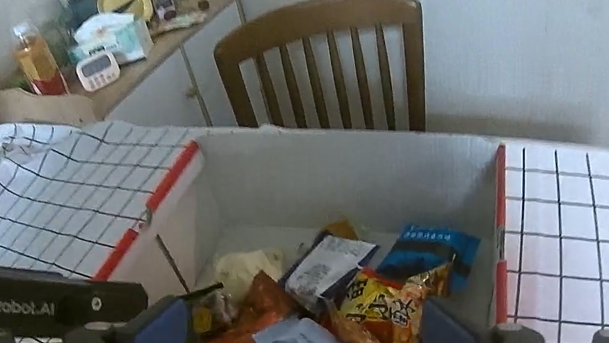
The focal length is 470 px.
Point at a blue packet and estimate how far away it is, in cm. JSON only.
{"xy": [422, 249], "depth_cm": 36.5}
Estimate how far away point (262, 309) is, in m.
0.342
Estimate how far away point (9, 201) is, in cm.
62.9
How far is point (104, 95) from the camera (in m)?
0.791
